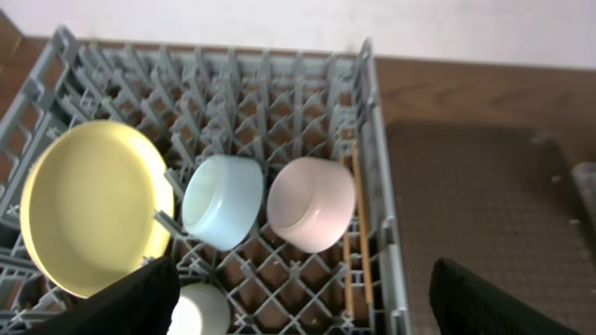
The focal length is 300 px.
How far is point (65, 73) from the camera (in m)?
0.470
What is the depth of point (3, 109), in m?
0.509
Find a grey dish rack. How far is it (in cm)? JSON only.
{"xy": [274, 107], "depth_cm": 51.5}
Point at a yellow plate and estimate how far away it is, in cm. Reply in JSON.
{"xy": [98, 189], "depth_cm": 32.4}
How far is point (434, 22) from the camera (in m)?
0.534
